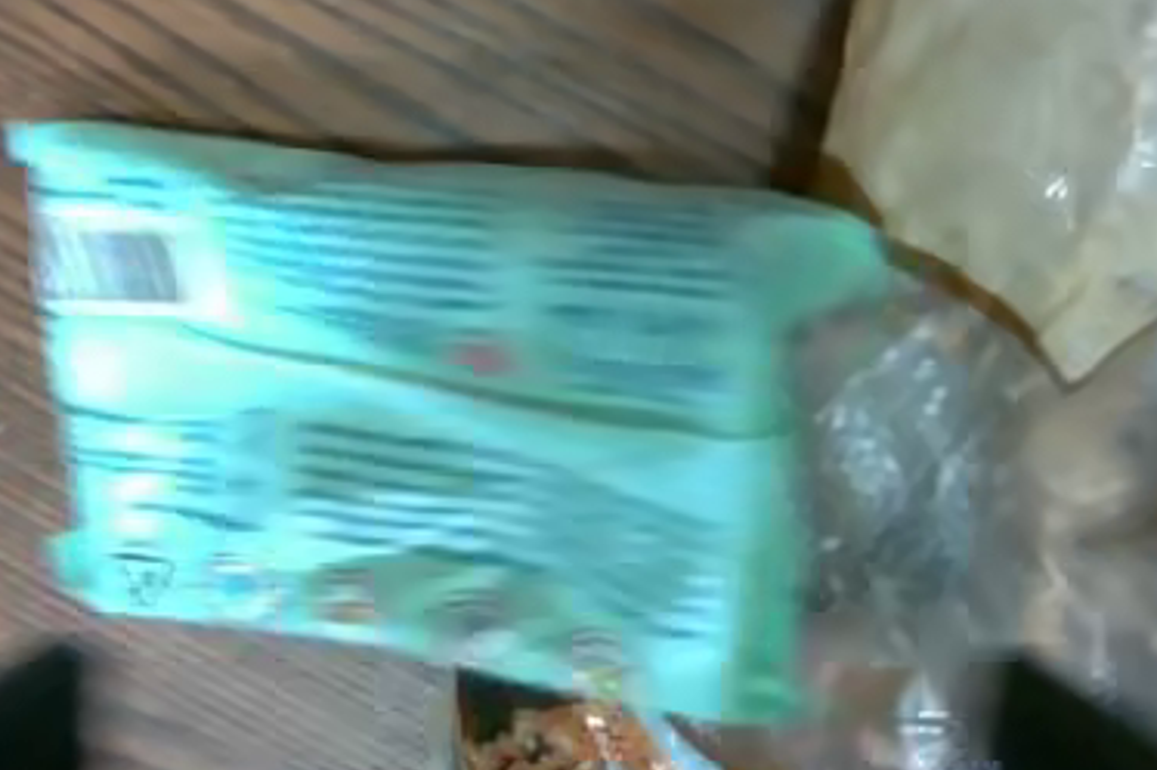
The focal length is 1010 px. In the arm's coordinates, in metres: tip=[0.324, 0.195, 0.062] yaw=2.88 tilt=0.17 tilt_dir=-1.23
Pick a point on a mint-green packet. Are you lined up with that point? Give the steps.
Mint-green packet: pixel (425, 372)
Where the gripper would land: (594, 502)
Error right in the picture ≈ -0.023 m
Error up in the picture ≈ 0.017 m
Picture right, in the arm's axes = (cos(yaw), sin(yaw)) = (cos(2.88), sin(2.88)) = (-0.966, 0.259)
Picture up, in the arm's axes = (-sin(yaw), cos(yaw)) = (-0.259, -0.966)
Move = error right × picture right + error up × picture up = -0.023 × (-0.966, 0.259) + 0.017 × (-0.259, -0.966) = (0.018, -0.022) m
Goal = tip + move = (0.324, 0.195) + (0.018, -0.022) = (0.342, 0.173) m
Distance to move = √(0.018² + (-0.022)²) = 0.028 m
Lined up (within 0.02 m)? 0.028 ≥ 0.02, so no
